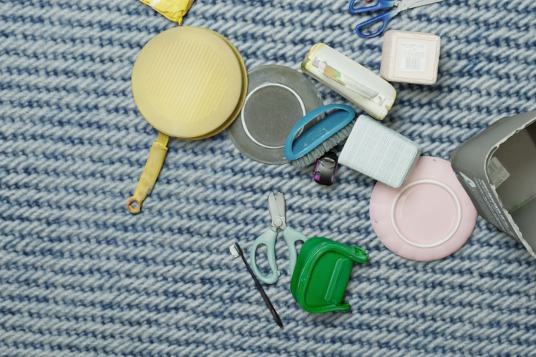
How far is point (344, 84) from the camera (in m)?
1.051
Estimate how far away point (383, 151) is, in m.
1.081
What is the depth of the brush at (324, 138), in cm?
113.9
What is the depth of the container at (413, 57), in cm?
110.8
